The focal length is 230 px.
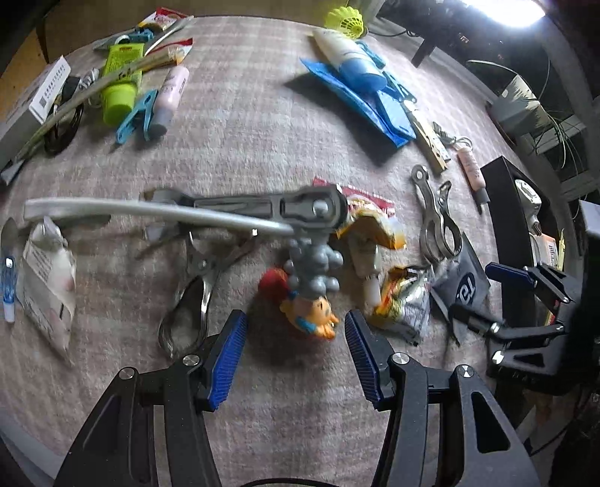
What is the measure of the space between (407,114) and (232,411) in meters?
0.308

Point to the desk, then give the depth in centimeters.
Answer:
(263,130), 15.5 centimeters

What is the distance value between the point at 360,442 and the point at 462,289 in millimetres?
156

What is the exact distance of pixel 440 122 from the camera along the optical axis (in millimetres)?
226

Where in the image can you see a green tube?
(119, 86)

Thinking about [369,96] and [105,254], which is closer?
[105,254]

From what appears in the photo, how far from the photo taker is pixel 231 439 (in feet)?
0.347

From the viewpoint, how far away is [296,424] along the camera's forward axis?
0.118m

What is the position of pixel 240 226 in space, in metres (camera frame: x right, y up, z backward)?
(-0.022, 0.010, -0.089)

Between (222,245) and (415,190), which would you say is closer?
(222,245)

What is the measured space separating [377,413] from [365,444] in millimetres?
31

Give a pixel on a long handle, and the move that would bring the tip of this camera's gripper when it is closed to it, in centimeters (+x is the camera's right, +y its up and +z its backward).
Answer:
(180, 213), offset (-4.6, 5.0, 4.8)

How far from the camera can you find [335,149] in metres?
0.167

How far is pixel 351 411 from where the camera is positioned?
0.128 meters

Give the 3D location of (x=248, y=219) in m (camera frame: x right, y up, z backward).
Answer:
(-0.019, 0.013, -0.089)

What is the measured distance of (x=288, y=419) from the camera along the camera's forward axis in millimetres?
118

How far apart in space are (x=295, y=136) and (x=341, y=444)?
233 mm

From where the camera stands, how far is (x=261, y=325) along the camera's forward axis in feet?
0.419

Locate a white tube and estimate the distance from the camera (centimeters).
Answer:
(359,86), 17.7 centimeters

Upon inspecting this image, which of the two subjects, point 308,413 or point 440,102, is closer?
point 308,413

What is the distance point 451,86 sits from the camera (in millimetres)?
285
